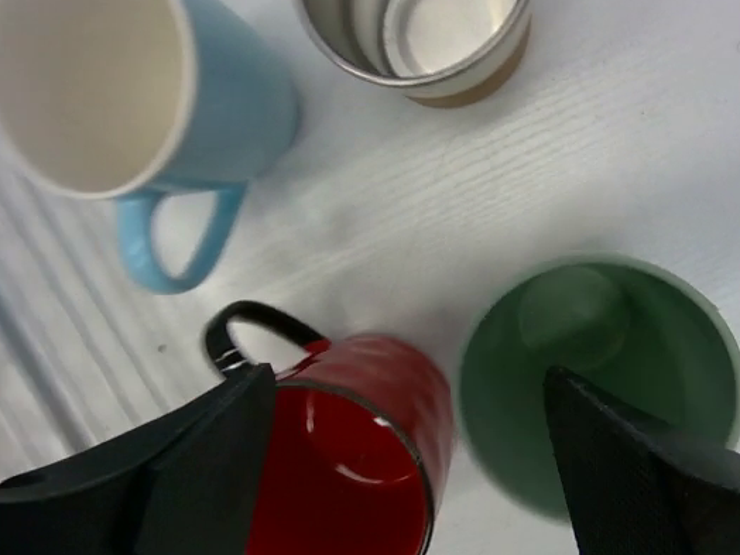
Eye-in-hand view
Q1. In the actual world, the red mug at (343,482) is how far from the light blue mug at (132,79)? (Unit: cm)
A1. roughly 19.6 cm

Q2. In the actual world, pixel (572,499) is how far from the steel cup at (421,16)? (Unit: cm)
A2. roughly 20.3 cm

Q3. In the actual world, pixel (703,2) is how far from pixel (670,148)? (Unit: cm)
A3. roughly 5.7 cm

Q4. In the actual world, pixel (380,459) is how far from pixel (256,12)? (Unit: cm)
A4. roughly 21.9 cm

